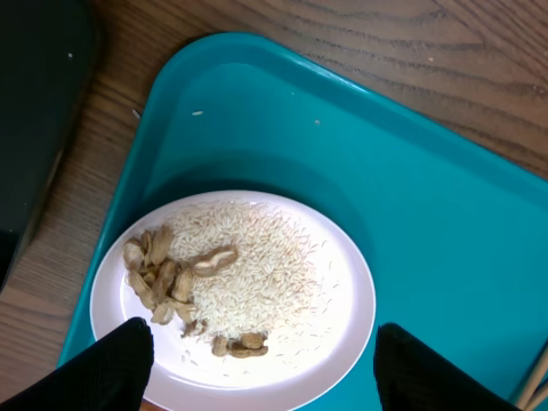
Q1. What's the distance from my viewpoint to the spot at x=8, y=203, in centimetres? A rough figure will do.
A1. 22

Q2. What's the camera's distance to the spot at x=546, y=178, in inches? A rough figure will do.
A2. 10

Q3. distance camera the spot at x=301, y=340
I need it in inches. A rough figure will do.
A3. 11

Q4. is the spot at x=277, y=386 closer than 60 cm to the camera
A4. Yes

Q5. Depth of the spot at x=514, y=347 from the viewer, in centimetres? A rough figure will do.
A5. 30

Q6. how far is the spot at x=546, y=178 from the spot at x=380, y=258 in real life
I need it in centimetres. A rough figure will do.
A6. 12

